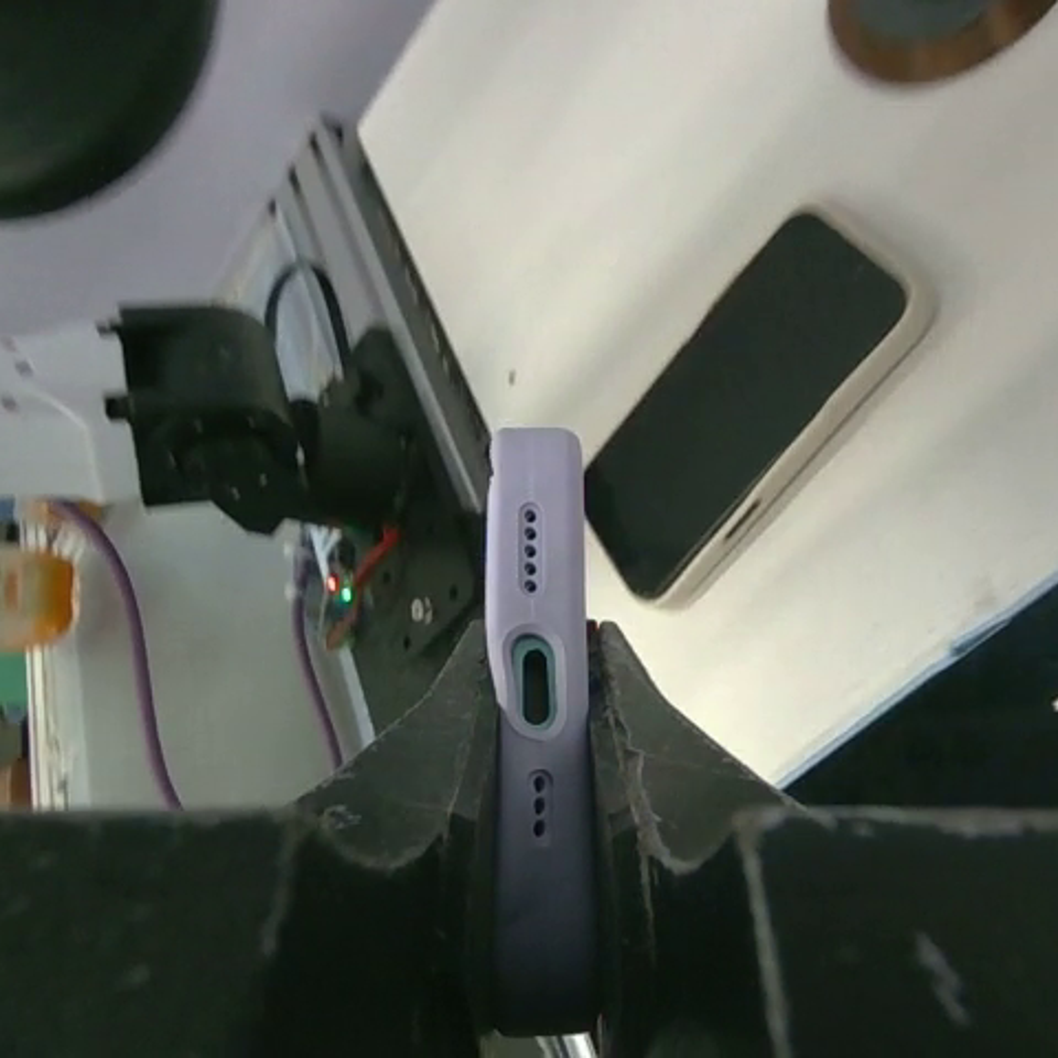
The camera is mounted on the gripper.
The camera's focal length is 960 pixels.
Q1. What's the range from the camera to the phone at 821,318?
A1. 12.7 in

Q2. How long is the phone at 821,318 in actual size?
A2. 5.8 in

